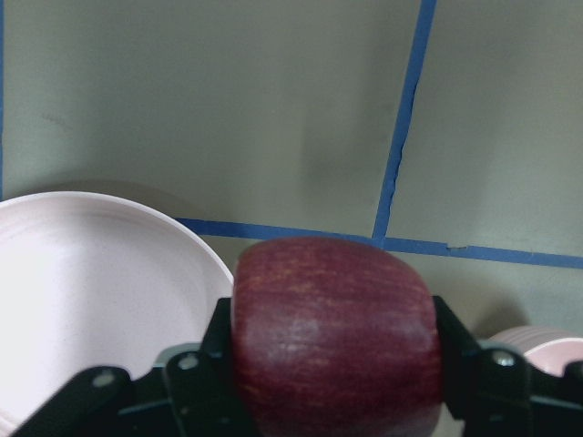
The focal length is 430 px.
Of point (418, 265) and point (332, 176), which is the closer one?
point (332, 176)

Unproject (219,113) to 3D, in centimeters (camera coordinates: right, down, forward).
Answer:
(-4.8, -6.3, 25.8)

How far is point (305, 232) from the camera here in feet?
0.94

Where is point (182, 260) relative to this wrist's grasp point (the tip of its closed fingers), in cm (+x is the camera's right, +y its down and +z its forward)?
(-8.4, -1.1, 10.7)

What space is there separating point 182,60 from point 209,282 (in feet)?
0.44

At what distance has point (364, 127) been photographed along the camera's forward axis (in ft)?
0.91

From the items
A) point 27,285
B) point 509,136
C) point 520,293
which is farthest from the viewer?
point 520,293

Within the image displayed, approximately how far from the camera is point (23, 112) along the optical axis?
0.24 meters

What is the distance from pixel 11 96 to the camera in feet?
0.78

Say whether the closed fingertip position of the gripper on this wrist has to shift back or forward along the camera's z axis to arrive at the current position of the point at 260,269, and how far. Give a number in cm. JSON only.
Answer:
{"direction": "back", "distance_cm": 2.6}

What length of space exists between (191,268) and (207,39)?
13.7cm

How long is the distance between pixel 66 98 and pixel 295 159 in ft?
0.45

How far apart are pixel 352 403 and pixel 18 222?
0.712 ft

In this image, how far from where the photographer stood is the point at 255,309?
4.82 inches

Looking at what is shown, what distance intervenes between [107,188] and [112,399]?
0.609 feet

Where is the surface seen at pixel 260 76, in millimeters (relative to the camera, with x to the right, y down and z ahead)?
(-23, -85, 258)

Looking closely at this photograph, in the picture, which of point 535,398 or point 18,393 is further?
point 18,393

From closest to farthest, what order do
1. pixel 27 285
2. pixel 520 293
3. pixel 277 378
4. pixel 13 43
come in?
pixel 277 378, pixel 13 43, pixel 27 285, pixel 520 293

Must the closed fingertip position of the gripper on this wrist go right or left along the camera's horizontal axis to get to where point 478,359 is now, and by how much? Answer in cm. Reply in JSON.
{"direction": "right", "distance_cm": 3.5}

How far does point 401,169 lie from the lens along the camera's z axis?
11.37 inches

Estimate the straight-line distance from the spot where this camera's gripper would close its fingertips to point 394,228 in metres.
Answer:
0.15

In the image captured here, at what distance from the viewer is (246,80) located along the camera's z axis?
0.842ft

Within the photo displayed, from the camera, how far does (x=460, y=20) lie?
0.890 feet

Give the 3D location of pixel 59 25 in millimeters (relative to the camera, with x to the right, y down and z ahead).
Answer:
(-131, -104, 232)

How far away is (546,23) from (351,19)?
135 mm

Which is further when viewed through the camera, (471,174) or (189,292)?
(471,174)

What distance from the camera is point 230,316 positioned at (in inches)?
5.35
